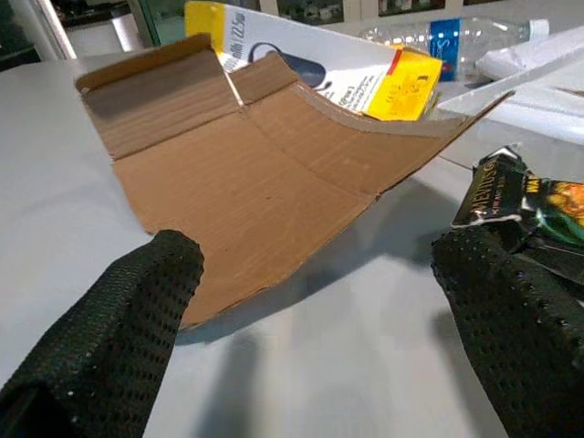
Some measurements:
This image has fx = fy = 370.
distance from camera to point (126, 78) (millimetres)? ~249 mm
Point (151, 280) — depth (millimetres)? ~74 mm
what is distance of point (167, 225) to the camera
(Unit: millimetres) ~207 mm
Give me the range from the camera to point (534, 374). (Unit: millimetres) ~65 mm
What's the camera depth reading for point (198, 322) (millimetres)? ~140 mm
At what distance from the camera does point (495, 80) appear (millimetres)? ~274 mm
